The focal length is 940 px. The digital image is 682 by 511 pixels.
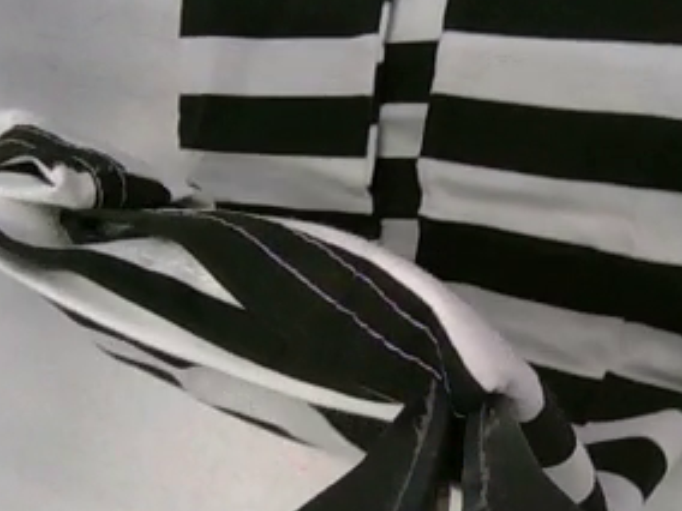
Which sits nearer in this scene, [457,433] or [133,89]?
[457,433]

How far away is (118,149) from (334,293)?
236 millimetres

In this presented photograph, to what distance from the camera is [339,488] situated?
101mm

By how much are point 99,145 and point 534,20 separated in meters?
0.191

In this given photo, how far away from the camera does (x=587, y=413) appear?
0.261 meters

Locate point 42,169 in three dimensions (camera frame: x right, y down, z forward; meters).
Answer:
(-0.062, -0.018, 0.213)

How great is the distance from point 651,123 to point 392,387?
133 millimetres

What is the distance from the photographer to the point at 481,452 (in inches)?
4.35

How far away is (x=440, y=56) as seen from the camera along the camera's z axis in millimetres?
291

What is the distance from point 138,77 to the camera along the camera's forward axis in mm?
375

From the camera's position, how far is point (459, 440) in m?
0.139

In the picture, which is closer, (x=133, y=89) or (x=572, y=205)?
(x=572, y=205)

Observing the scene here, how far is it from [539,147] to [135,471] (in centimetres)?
21.8

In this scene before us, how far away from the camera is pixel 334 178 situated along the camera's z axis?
31.6 cm

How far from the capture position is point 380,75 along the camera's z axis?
11.98 inches

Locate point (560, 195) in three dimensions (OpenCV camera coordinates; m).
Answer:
(0.064, -0.018, 0.269)

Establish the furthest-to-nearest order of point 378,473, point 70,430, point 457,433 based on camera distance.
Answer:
point 70,430 → point 457,433 → point 378,473

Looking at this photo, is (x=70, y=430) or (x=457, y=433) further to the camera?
(x=70, y=430)

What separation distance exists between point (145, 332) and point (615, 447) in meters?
0.127

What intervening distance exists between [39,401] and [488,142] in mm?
243

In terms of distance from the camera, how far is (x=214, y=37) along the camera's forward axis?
1.129 ft

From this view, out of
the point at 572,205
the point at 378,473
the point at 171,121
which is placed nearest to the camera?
the point at 378,473

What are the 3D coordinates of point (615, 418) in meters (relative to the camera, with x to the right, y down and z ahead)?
(0.077, 0.046, 0.254)
